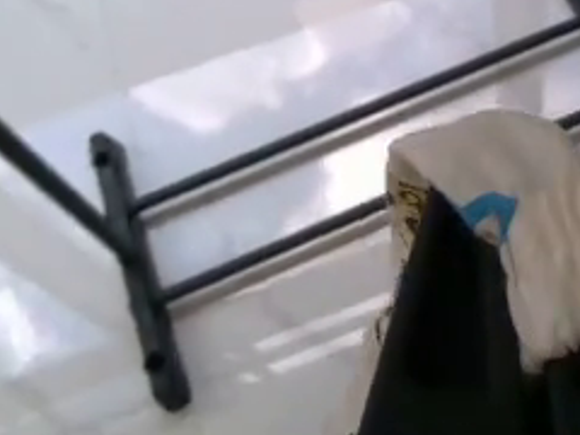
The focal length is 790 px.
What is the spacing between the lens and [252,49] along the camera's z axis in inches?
49.73

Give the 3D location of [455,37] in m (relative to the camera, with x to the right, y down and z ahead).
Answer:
(0.254, -0.278, 1.178)

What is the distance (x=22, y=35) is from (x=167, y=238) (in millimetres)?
490

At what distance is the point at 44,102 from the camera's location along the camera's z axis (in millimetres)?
1316

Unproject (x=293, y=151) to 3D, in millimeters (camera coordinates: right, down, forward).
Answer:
(8, -98, 1161)

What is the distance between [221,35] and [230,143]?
209mm

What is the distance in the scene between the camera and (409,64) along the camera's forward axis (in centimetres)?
117.9

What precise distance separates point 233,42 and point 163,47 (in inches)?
4.60

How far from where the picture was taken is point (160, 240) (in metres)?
1.157

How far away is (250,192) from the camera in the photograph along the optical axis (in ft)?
3.782

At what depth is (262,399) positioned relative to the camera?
1.009 meters

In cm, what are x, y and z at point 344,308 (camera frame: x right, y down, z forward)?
(7.3, 11.7, 103.4)

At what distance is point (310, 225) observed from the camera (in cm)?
110.0

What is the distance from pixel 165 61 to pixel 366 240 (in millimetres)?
468

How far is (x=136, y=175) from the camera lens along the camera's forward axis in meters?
1.219

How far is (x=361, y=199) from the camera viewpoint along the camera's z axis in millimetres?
1099

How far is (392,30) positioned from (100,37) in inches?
19.11

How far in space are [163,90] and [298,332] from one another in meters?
0.465
